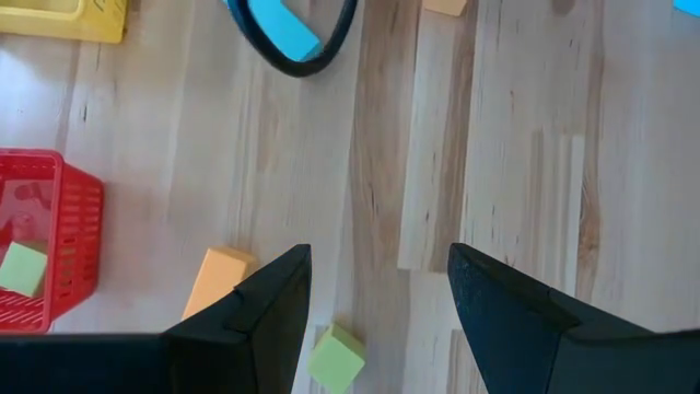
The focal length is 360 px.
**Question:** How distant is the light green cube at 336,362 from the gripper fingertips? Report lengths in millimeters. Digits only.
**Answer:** 151

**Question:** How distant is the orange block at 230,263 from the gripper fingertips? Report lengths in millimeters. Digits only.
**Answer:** 162

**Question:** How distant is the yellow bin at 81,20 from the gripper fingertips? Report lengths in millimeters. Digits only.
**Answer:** 267

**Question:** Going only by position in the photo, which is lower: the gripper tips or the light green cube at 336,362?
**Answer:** the light green cube at 336,362

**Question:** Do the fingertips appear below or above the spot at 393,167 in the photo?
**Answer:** below

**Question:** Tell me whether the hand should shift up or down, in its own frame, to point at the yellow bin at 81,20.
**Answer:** up

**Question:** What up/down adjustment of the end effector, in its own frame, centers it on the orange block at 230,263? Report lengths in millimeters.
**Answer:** 66 down

